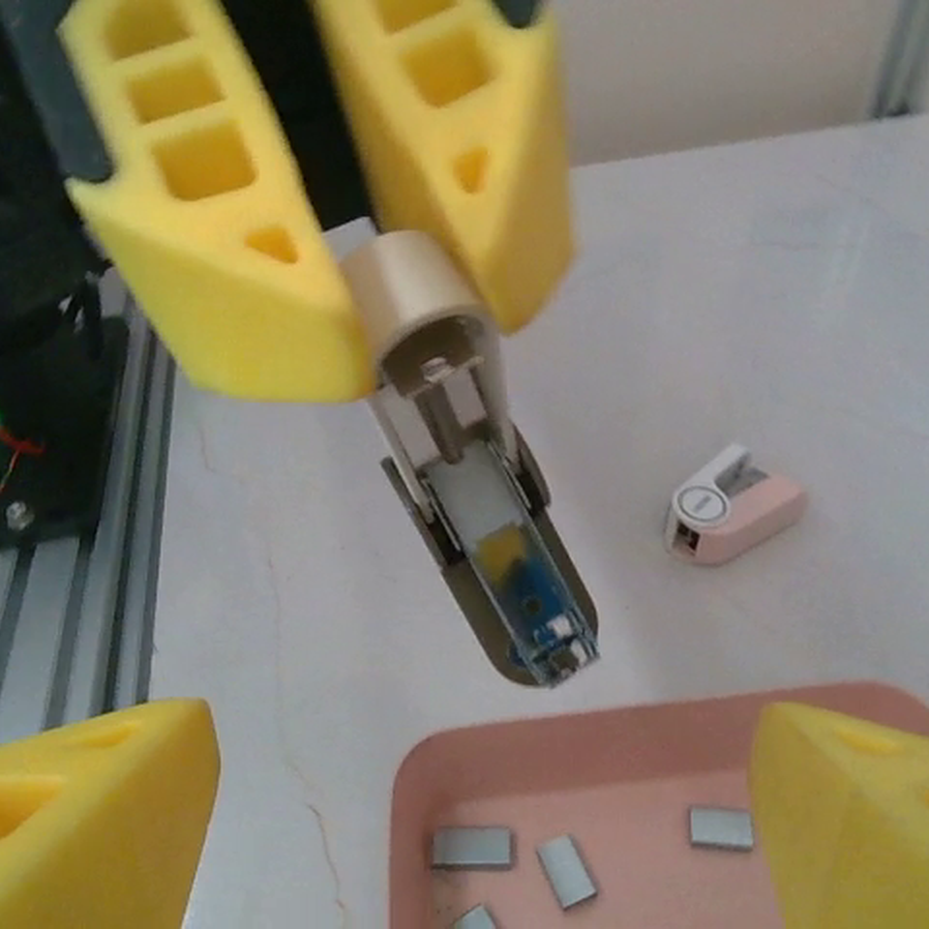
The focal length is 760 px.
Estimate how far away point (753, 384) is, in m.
0.441
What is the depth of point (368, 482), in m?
0.399
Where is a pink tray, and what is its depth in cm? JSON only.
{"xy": [612, 779], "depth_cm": 27.1}
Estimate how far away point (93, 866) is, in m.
0.066
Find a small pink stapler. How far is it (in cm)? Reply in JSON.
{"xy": [732, 504], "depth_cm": 34.1}
